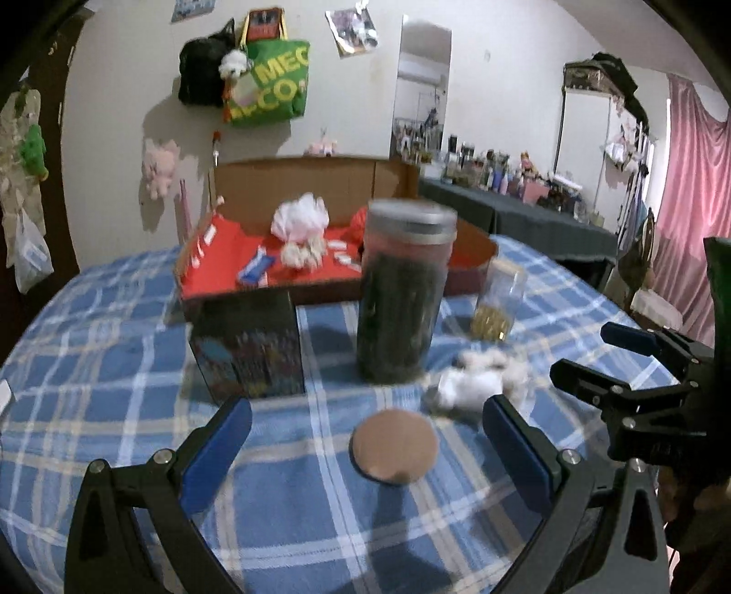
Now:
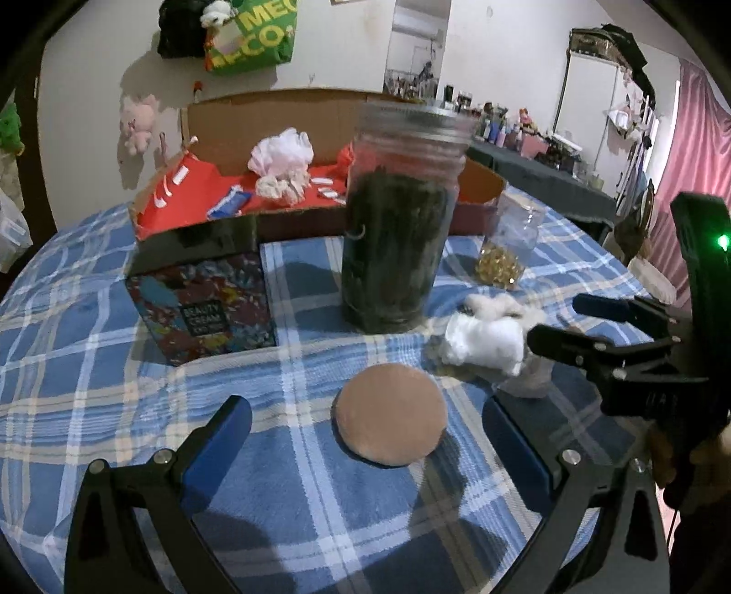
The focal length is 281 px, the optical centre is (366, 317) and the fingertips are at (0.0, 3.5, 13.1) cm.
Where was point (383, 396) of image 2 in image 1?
[389, 432]
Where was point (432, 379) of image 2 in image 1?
[428, 420]
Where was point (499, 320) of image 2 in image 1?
[481, 374]
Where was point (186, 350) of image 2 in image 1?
[232, 394]
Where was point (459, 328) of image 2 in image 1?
[449, 380]
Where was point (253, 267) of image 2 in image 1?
[292, 335]
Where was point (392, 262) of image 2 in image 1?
[396, 331]
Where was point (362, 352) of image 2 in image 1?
[373, 399]
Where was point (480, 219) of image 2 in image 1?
[477, 278]
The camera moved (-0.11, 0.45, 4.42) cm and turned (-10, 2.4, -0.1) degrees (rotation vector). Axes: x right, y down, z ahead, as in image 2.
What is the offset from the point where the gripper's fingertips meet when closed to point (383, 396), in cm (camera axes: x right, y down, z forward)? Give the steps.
In image 1: (389, 432)
Lens distortion: too large to triangulate
Depth by eye: about 13.1 cm
Right of the camera = (x - centre x) * depth / focal length = (383 - 366) * 13.1 / 281 = 0.8 cm
Down from the camera = (y - centre y) * depth / focal length = (396 - 317) * 13.1 / 281 = 3.7 cm
Offset = (right, down, depth) - fingertips = (0.8, 3.7, 13.1) - (0.0, 3.5, 13.1) = (0.8, 0.2, 0.0) cm
Between the fingers? yes
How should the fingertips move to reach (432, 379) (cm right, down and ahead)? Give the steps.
In image 1: (428, 420)
Lens distortion: too large to triangulate
Depth by eye: about 14.8 cm
Right of the camera: about 3.6 cm
Down from the camera: about 3.4 cm
Offset = (right, down, depth) - fingertips = (3.6, 3.4, 14.8) - (0.0, 3.5, 13.1) = (3.6, -0.1, 1.7) cm
Between the fingers? no
